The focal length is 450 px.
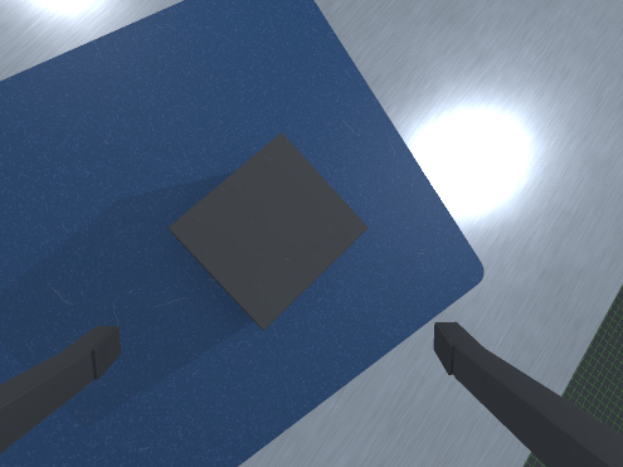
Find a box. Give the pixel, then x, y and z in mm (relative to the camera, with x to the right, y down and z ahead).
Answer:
(268,230), at (-33, -2, 348)

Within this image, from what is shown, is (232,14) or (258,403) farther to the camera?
(232,14)

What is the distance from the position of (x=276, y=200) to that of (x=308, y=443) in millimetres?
239

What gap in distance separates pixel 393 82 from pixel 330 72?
7.2 cm

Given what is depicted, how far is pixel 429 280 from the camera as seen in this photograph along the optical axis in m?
0.474

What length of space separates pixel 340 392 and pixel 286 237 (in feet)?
0.603

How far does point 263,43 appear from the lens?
0.466m

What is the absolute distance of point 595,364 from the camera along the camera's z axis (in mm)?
1327

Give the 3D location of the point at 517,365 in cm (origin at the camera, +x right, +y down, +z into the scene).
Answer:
(22.1, 14.1, 48.4)

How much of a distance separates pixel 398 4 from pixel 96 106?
0.344 m

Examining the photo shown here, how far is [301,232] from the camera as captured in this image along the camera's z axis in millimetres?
353

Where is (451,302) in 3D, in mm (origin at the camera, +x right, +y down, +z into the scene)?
(147, 72, 475)

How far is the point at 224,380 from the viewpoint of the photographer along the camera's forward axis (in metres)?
0.422

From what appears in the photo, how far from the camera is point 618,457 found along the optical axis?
0.081 meters

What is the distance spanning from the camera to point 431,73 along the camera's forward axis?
0.504 m

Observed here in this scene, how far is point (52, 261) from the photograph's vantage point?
404 millimetres
